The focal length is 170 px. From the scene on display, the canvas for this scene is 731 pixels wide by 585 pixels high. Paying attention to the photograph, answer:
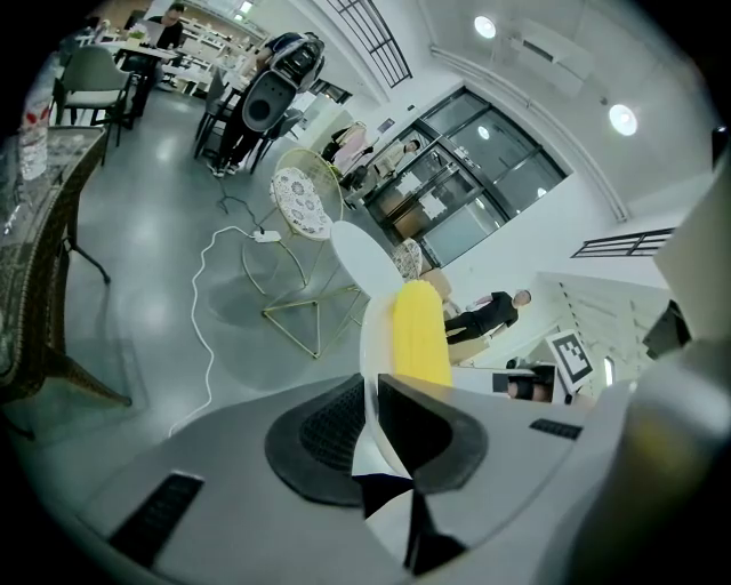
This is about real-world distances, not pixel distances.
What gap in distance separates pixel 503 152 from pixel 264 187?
16.059 feet

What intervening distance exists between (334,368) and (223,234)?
1160mm

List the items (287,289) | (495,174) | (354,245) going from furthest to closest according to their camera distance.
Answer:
1. (495,174)
2. (287,289)
3. (354,245)

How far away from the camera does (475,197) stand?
3281 millimetres

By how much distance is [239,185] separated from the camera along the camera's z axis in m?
1.248

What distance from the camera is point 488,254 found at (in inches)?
123.03

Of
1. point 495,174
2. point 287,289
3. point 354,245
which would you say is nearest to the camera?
point 354,245

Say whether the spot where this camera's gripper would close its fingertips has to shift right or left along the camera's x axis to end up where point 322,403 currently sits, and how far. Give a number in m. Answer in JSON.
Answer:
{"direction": "left", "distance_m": 0.029}

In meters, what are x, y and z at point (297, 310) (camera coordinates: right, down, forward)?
(-0.464, 0.123, 1.096)

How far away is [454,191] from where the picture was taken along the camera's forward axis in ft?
11.355

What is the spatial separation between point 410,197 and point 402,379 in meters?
4.576

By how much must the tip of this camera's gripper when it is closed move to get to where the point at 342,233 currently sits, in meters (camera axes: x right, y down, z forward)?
(-0.111, -0.287, 0.563)

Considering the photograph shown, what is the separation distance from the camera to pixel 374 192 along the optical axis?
13.753 feet

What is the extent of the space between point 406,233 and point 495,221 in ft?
6.882

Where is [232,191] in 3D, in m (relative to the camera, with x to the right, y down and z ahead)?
(-1.173, -0.872, 1.152)

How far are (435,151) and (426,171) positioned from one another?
61.5cm

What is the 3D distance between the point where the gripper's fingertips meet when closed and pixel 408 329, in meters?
0.042

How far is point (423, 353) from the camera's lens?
0.424ft

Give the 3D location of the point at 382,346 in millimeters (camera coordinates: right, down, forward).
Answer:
(11, 42, 129)

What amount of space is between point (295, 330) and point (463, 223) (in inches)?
159.15

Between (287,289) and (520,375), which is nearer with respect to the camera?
(520,375)

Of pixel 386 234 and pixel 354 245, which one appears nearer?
pixel 354 245

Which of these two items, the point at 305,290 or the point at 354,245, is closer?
the point at 354,245

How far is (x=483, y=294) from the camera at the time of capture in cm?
323.3

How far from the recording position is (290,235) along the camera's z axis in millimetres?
1443

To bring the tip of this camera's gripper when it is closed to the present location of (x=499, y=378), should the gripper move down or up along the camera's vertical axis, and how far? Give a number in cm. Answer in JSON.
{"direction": "down", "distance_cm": 3.0}

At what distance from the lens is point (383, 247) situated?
11.823ft
